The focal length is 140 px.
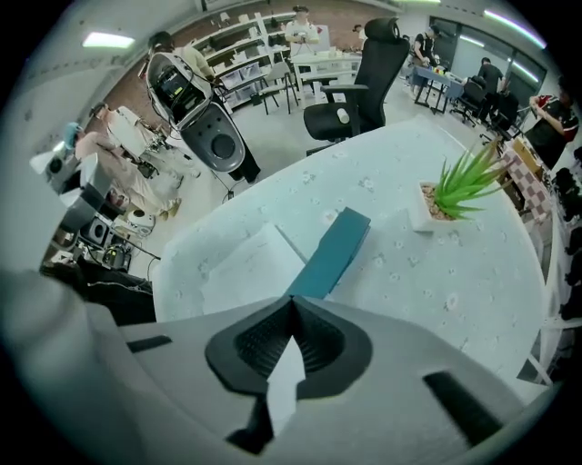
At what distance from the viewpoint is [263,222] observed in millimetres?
200

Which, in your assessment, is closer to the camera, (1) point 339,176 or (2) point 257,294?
(2) point 257,294

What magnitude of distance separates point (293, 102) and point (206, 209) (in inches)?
95.96

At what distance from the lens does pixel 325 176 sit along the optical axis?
0.206 metres

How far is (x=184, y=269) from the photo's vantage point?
0.204 metres

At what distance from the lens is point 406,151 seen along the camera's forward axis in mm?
191

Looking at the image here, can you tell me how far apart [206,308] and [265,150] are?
69.26 inches

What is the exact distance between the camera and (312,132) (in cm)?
81.0

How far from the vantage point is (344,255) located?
111 mm

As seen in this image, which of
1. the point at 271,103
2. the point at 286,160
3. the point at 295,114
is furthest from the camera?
the point at 271,103

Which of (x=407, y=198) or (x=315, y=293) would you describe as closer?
(x=315, y=293)

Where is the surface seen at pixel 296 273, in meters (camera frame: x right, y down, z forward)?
(0.005, 0.056, 0.159)

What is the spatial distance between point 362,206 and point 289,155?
142.8cm

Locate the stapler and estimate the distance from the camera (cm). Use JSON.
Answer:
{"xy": [331, 250], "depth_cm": 11.5}

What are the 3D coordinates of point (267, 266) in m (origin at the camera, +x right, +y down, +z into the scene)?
(-0.032, 0.051, 0.171)

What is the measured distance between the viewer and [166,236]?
1.378m

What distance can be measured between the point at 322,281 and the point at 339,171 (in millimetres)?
175

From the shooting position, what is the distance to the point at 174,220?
144.6cm

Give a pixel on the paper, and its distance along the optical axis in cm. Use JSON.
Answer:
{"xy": [246, 267], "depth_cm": 17.7}
